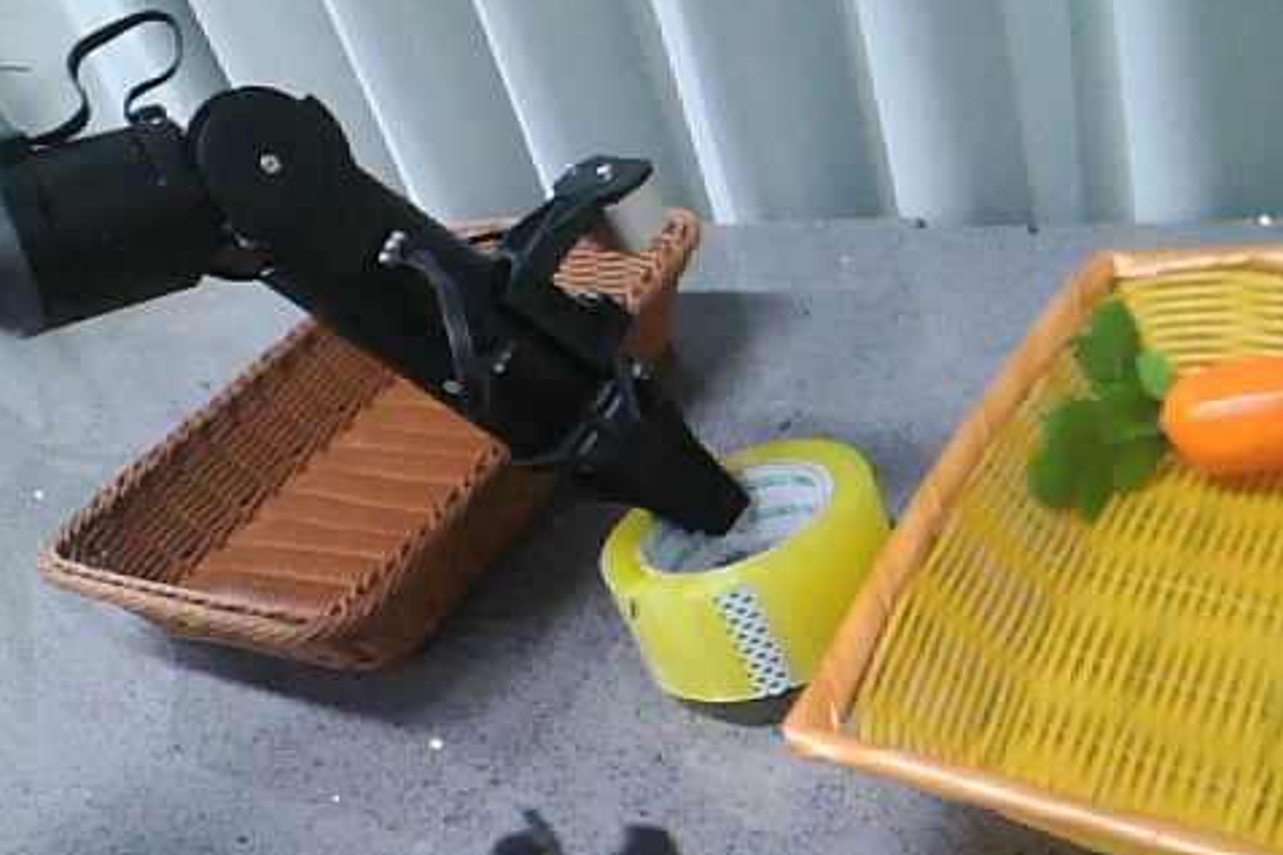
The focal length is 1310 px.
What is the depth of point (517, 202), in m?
0.962
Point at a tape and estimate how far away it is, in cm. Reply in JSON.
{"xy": [749, 563], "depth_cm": 46.4}
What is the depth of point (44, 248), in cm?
41.4
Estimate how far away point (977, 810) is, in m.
0.438
